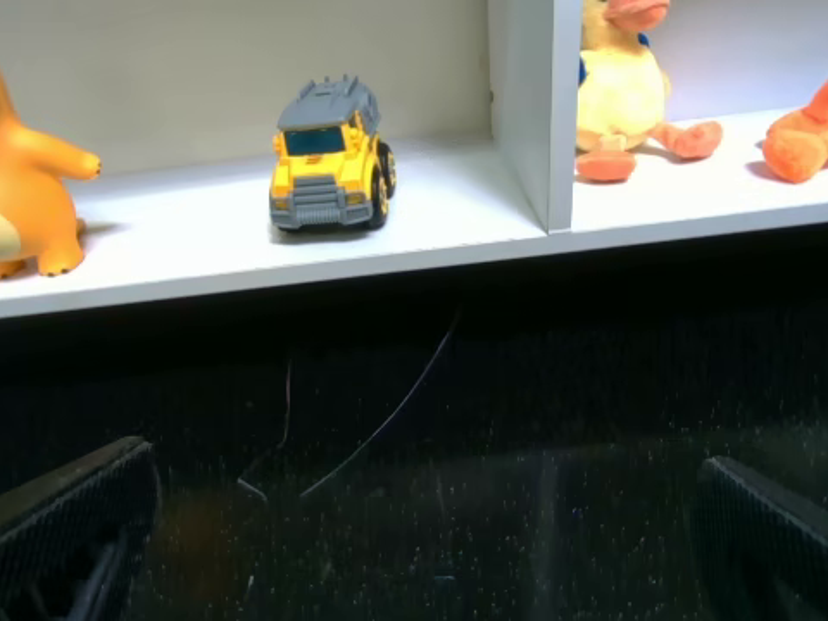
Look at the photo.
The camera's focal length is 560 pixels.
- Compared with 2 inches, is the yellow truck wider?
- yes
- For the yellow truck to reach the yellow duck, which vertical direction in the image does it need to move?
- up
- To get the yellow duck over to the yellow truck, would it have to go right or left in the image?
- left
